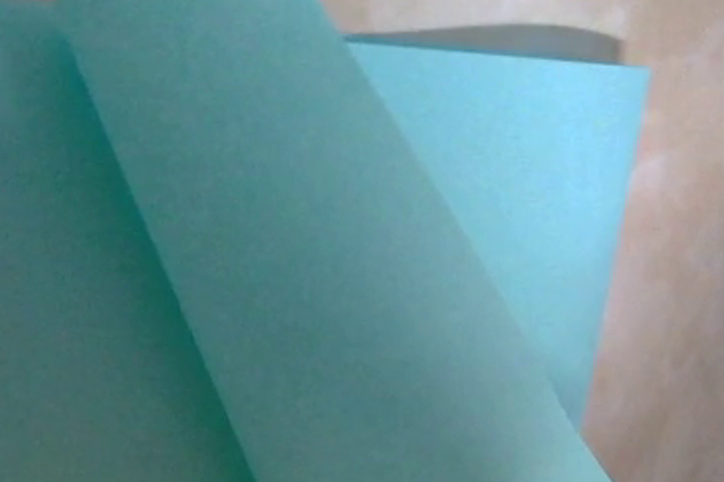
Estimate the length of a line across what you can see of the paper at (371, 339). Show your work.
True size ≈ 3.0 cm
Endpoints: (235, 425), (483, 269)
Apparent size = √((483 - 235)² + (425 - 269)²) = 293 px
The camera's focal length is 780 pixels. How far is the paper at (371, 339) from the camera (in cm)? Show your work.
Distance = focal length × true size / apparent size = 780 × 3.0 / 293 = 8.0 cm
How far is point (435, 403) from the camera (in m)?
0.08
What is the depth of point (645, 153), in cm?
11.9
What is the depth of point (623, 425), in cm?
14.3
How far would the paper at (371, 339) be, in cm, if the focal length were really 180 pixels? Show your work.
Distance = focal length × true size / apparent size = 180 × 3.0 / 293 = 1.8 cm
